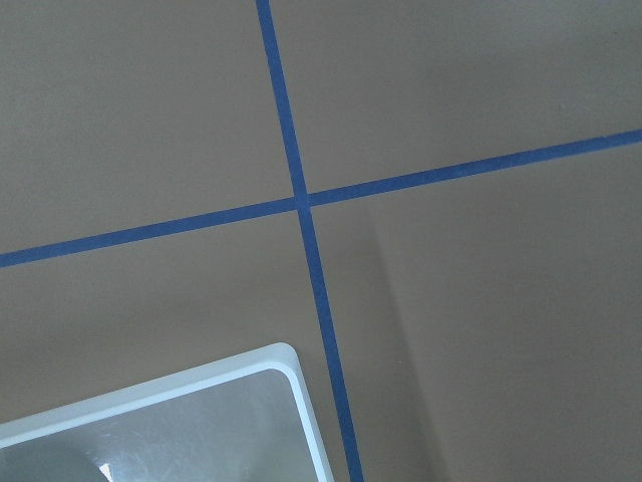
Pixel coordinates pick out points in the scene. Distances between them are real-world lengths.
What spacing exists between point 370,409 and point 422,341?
0.209 ft

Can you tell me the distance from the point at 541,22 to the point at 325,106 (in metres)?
0.175

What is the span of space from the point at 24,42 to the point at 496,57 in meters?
0.358

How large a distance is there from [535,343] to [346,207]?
6.87 inches

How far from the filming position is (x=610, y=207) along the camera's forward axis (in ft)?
1.148

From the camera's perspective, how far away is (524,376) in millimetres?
349

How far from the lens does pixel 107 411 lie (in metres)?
0.251

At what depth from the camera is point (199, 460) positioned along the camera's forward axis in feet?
1.141

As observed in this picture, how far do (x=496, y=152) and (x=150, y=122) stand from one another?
261 millimetres

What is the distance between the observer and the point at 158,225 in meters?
0.352

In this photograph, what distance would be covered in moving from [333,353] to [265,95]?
0.201 m

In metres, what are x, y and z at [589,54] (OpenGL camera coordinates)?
(0.202, 0.143, -0.351)

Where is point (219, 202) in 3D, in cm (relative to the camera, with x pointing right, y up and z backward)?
(-7.7, 3.1, -35.2)

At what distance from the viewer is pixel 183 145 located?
1.156ft

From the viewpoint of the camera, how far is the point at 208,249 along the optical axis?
13.85 inches

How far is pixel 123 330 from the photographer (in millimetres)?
352

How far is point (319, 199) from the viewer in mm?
352

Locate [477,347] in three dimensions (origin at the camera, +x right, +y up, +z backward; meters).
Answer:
(0.117, -0.078, -0.350)
